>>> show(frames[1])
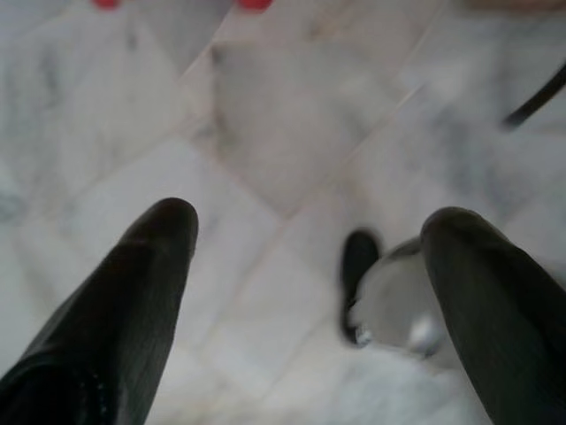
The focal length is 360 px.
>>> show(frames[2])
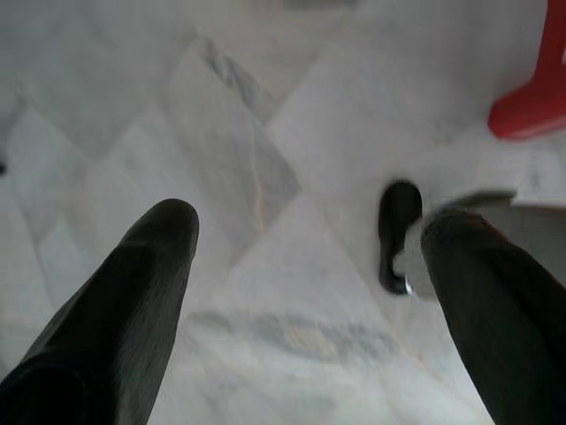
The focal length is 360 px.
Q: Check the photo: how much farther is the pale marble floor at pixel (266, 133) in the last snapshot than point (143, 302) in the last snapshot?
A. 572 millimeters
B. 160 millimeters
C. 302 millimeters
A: A
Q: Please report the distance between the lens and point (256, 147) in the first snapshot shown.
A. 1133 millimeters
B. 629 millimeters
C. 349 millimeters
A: B
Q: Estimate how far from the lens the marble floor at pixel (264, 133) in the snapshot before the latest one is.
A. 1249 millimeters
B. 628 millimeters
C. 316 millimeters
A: B
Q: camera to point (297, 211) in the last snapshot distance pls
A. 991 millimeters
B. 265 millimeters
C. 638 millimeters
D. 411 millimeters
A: C
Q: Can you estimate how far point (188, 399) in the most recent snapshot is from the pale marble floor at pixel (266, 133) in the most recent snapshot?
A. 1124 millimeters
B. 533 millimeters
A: B
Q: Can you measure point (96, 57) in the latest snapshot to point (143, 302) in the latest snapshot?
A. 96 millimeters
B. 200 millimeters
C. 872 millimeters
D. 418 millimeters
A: C
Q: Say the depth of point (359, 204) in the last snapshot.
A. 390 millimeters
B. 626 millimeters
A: B
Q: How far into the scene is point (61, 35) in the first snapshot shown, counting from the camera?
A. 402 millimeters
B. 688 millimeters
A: B
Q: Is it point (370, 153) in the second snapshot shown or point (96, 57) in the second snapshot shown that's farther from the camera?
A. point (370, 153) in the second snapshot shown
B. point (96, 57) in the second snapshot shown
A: B
